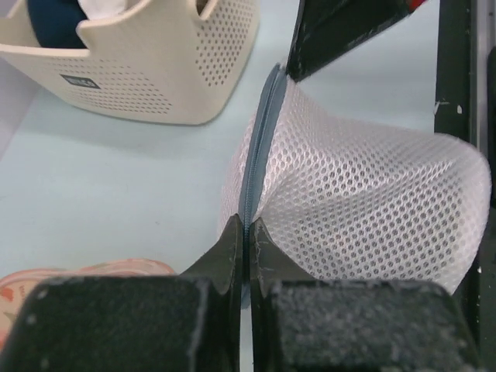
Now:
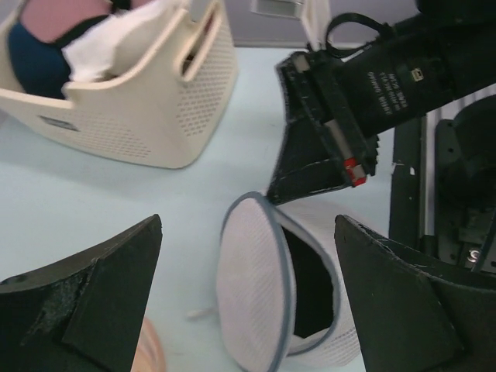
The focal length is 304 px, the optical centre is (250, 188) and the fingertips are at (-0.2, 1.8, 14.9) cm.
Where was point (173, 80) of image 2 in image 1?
[188, 17]
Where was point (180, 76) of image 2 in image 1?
[197, 14]
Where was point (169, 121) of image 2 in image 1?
[188, 66]
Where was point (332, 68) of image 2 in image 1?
out of view
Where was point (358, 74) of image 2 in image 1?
out of view
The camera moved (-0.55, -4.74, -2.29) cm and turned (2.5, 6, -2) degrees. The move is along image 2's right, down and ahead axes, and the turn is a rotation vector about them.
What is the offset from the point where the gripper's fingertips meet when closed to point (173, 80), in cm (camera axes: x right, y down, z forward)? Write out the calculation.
Same point in image 1: (188, 17)
Lens distortion: small
With the camera's turn undone = (188, 17) rotated by (-2.5, -6, 2) degrees = (162, 27)
Disparity in y = 27 - 80 = -53 px
Pixels from centre = 27 - 188 = -161 px
Depth = (focal length * move down - pixels from centre * move ahead) / disparity = (304 * (-4.74) - (-161) * (-2.29)) / (-53) = (-1440.96 - 368.69) / (-53) = -1809.65 / (-53) = 34.1 cm
Right of the camera = (x - centre x) * depth / focal length = (173 - 250) * 34.1 / 304 = -8.6 cm
Down from the camera = (y - centre y) * depth / focal length = (80 - 188) * 34.1 / 304 = -12.1 cm
From the fingertips = (right, down, depth) - fingertips = (-8.6, -12.1, 34.1) - (-0.2, 1.8, 14.9) = (-8.4, -13.9, 19.2) cm
Is that point where the fingertips would close? no
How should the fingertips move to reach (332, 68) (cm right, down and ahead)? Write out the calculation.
Same point in image 1: out of view, so can't triangulate
Estimated depth ≈ 19.4 cm
Right of the camera = (x - centre x) * depth / focal length = (332 - 250) * 19.4 / 304 = 5.2 cm
Down from the camera = (y - centre y) * depth / focal length = (68 - 188) * 19.4 / 304 = -7.7 cm
From the fingertips = (right, down, depth) - fingertips = (5.2, -7.7, 19.4) - (-0.2, 1.8, 14.9) = (5.4, -9.5, 4.5) cm
Is that point where the fingertips would close? no
